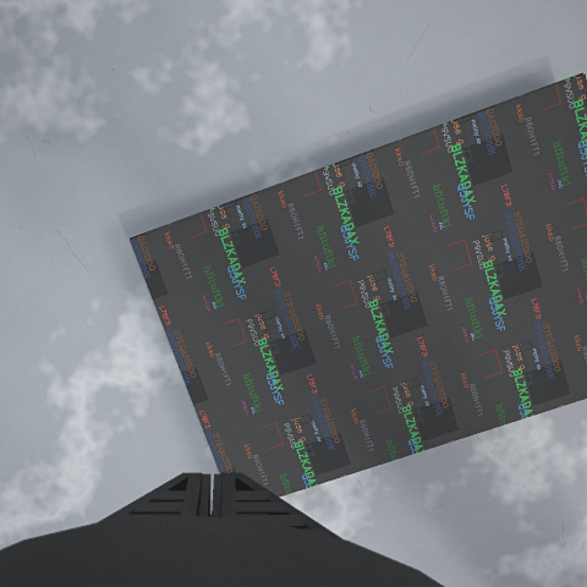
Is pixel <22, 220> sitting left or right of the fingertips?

left

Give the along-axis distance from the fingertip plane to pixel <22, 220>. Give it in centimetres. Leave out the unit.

15.1

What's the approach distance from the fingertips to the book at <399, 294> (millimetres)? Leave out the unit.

128

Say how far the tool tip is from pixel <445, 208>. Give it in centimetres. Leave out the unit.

18.3

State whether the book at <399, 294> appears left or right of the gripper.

right

